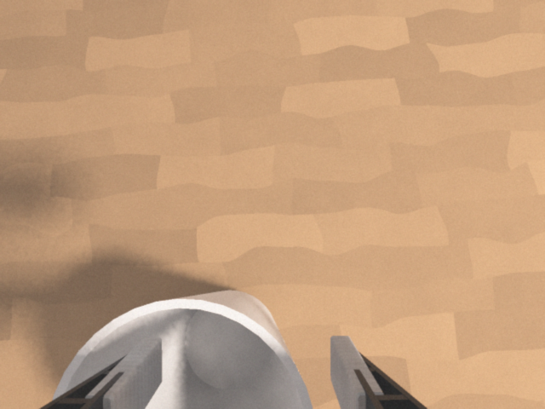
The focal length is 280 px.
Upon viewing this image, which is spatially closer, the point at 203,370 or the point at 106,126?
the point at 203,370

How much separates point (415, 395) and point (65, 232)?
25.0 centimetres

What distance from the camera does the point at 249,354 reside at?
0.175m

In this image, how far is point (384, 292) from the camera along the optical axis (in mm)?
181

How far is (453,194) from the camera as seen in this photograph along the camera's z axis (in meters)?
0.188

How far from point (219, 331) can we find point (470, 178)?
0.193 metres

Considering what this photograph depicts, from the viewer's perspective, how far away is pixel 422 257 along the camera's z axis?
183 mm

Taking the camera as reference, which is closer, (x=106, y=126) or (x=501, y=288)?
(x=501, y=288)

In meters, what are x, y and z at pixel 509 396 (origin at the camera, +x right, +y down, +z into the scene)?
(0.145, 0.117, 0.172)

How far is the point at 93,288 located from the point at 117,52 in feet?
0.554

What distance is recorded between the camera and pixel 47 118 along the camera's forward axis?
0.203 m

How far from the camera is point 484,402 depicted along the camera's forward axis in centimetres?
17.2

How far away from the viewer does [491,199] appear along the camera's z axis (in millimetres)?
187

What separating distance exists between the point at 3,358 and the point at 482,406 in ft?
0.997

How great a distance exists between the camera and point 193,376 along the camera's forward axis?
0.565 feet

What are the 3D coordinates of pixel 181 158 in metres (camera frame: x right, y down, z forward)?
(-0.063, -0.032, 0.196)

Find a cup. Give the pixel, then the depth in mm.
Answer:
(202, 354), 176 mm
